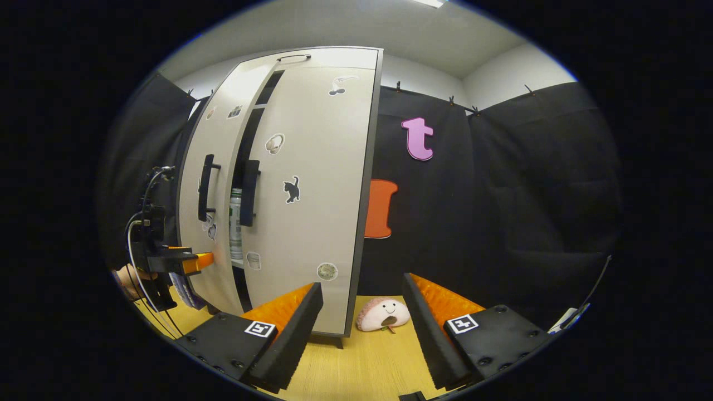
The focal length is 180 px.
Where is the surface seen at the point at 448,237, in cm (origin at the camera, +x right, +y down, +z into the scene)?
(49.6, 20.1, 86.6)

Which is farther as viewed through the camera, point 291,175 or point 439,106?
point 439,106

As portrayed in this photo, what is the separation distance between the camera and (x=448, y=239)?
0.866m

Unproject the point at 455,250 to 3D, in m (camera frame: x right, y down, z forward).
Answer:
(0.556, 0.291, 0.869)

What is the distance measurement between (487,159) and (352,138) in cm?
93.9

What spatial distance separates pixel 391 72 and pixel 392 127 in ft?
1.876

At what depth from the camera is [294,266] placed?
28.8cm

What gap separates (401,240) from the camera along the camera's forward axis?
2.766 ft

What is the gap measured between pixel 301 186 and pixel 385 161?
0.627m

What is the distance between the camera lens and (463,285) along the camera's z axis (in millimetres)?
825

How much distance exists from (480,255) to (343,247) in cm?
89.4

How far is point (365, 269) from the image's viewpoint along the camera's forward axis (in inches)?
32.74

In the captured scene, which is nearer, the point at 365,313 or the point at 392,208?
the point at 365,313

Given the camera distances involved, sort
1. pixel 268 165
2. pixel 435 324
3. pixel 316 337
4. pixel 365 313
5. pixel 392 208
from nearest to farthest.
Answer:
pixel 435 324 → pixel 268 165 → pixel 316 337 → pixel 365 313 → pixel 392 208

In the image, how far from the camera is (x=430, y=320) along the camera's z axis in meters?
0.072

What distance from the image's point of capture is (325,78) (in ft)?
0.926

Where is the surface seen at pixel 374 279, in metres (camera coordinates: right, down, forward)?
(0.091, 0.438, 0.841)

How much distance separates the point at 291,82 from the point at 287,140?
0.169 meters

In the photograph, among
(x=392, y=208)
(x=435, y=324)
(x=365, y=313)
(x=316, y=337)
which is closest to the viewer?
(x=435, y=324)

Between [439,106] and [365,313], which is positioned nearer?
[365,313]

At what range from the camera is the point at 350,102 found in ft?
0.947

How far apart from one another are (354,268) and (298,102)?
369 mm

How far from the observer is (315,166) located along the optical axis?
0.931ft
